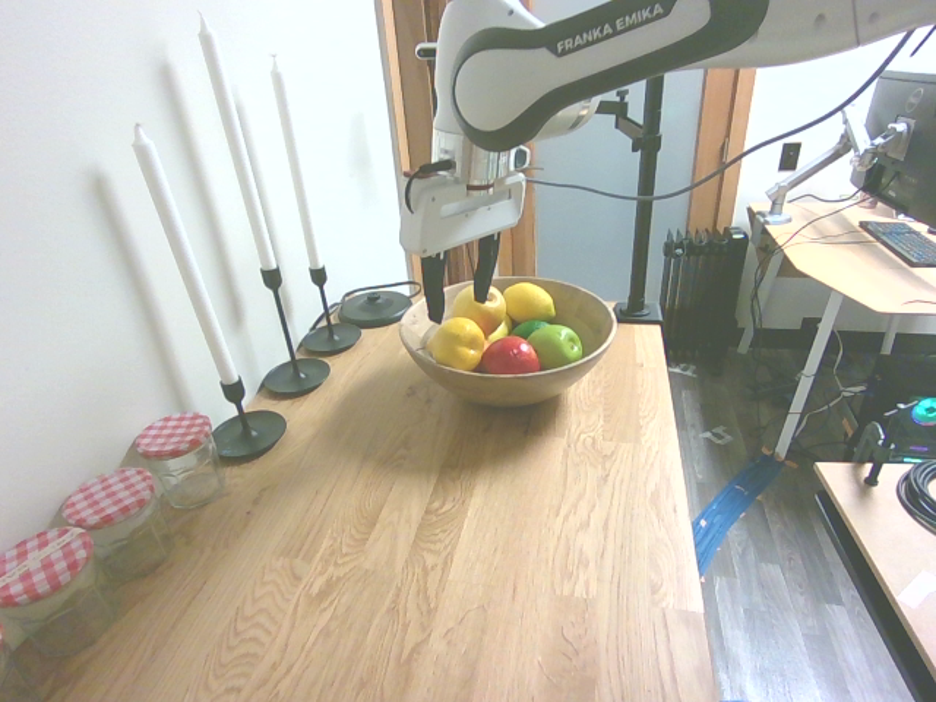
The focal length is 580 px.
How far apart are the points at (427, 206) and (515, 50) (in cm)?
18.7
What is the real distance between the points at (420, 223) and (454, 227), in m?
0.056
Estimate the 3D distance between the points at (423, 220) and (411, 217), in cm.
1.4
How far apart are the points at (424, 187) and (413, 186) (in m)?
0.013
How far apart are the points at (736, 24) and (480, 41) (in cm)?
19.5
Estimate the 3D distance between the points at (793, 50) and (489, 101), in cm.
23.1
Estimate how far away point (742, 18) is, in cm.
40.2
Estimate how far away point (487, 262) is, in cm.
75.2
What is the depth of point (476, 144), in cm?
53.0
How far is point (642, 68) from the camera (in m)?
0.437
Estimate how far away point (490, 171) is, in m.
0.635
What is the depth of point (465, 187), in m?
0.648
